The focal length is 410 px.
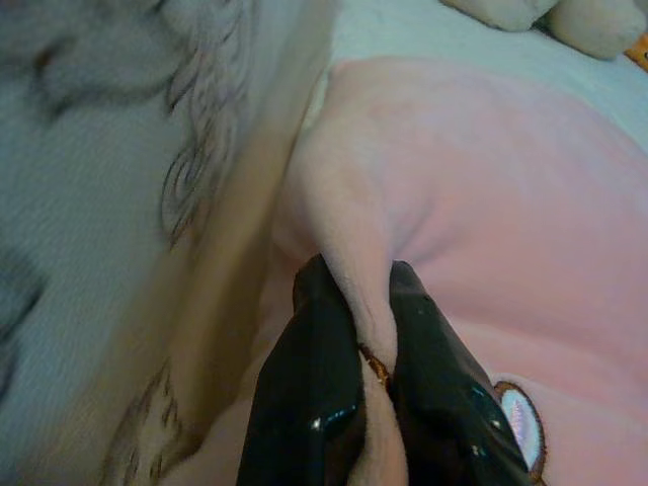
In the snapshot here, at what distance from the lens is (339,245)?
7.4cm

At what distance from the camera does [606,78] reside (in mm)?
897

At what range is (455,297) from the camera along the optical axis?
0.115 metres

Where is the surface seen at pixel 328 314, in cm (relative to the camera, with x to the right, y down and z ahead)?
(0.0, 1.1, 6.6)

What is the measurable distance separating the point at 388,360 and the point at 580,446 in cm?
6.4

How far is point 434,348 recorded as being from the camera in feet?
0.207

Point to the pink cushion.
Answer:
(485, 182)

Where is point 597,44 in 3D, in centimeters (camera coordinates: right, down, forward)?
(64.9, -47.9, 99.0)

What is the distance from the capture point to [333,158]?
10.0 cm

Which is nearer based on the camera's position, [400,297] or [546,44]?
[400,297]

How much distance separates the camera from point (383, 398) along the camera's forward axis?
61mm

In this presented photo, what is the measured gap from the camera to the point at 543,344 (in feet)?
0.386

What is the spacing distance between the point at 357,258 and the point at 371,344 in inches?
0.61

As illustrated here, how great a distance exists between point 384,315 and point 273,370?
19 millimetres

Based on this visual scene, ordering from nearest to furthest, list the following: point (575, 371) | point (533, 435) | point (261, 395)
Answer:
point (261, 395) → point (533, 435) → point (575, 371)

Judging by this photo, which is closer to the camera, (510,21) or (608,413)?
(608,413)

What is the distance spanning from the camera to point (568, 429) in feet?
0.315

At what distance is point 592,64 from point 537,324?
3.519 ft
